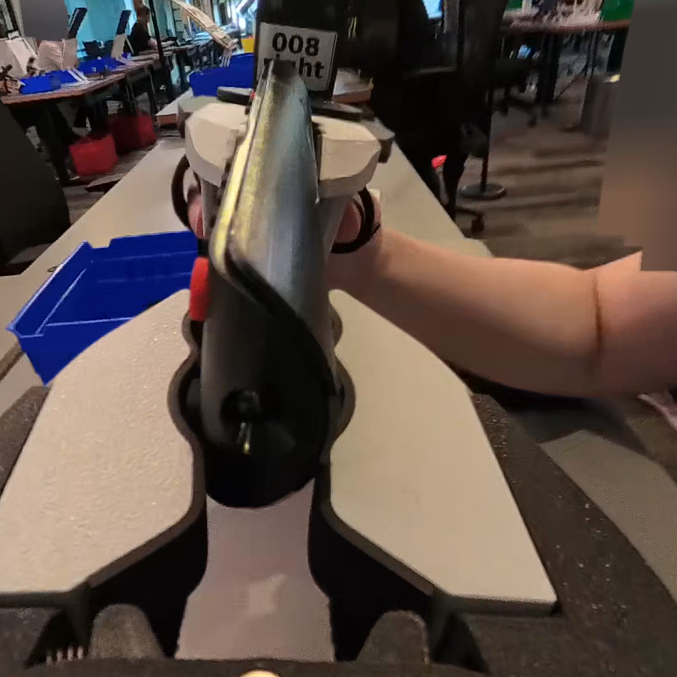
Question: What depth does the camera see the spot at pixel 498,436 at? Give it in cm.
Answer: 9.0

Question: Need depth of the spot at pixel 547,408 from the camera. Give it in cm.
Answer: 48.1

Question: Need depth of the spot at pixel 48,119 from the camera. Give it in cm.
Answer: 385.6

